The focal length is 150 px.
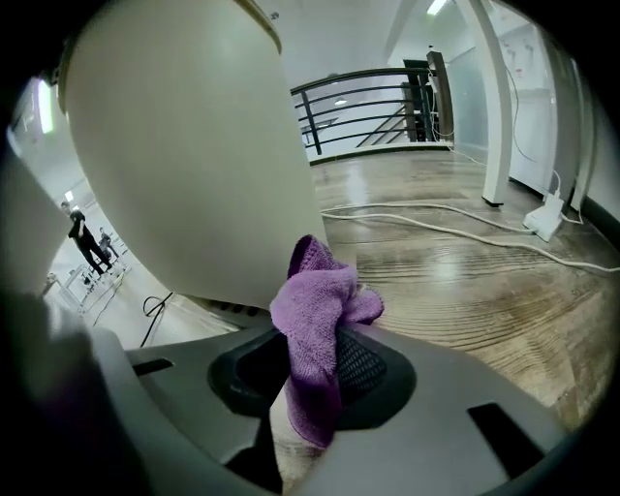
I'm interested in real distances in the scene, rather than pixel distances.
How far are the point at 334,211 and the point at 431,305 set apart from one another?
12.43 inches

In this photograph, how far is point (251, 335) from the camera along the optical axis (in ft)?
0.228

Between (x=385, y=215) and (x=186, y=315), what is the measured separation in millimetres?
464

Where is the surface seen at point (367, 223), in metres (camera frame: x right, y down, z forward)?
(0.117, -0.059, 0.300)

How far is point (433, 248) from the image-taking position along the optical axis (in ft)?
0.643

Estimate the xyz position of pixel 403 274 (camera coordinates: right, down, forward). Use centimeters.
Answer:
(12.2, 3.2, 17.8)

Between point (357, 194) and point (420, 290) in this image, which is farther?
point (357, 194)

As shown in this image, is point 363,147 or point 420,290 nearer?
point 420,290

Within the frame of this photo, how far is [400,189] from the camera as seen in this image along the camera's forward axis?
1.373 ft

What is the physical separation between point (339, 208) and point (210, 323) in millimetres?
392

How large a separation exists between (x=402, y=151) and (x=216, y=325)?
80.14 inches

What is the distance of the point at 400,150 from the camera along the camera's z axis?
1.315 m

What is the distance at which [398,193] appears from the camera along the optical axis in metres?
0.397

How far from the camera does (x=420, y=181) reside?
447 millimetres

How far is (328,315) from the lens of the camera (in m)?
0.083

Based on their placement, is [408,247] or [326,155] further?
[326,155]

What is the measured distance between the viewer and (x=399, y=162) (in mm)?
816

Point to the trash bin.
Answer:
(184, 145)

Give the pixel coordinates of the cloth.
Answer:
(320, 300)
